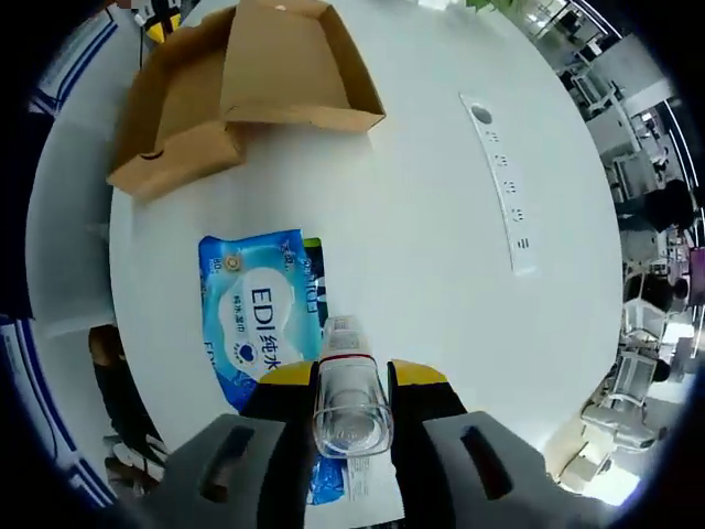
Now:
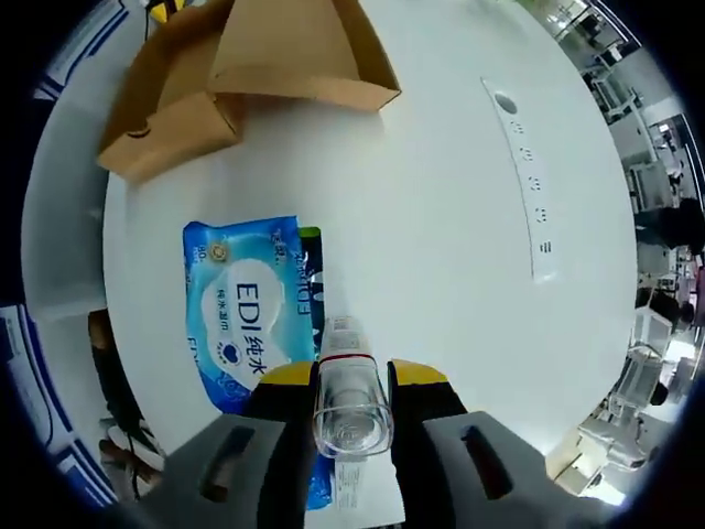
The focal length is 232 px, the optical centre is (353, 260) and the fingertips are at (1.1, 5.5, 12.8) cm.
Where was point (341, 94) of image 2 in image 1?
[334, 120]
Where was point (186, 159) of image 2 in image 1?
[195, 178]
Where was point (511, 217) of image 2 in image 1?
[490, 220]
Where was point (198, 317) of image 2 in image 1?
[215, 322]
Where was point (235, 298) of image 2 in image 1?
[250, 302]
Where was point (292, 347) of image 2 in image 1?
[303, 343]
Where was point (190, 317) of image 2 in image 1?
[206, 323]
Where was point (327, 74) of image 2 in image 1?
[321, 103]
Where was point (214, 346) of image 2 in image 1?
[231, 347]
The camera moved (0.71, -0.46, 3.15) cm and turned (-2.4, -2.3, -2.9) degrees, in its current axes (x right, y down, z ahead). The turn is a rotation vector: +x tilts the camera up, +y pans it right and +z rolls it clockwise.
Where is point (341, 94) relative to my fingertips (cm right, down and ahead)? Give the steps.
Match in image 1: (334, 120)
Lens distortion: too large to triangulate
Depth: about 15.4 cm
Right of the camera: about -0.9 cm
Down from the camera: about -13.6 cm
Offset = (right, down, depth) - fingertips = (-0.9, -13.6, 15.4) - (1.1, 5.5, 12.8) = (-2.0, -19.1, 2.6) cm
Between the fingers? no
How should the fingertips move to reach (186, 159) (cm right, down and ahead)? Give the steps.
Match in image 1: (195, 178)
Lens distortion: too large to triangulate
Depth: about 18.6 cm
Right of the camera: about -18.1 cm
Down from the camera: about -11.0 cm
Offset = (right, down, depth) - fingertips = (-18.1, -11.0, 18.6) - (1.1, 5.5, 12.8) = (-19.2, -16.5, 5.8) cm
Between the fingers? no
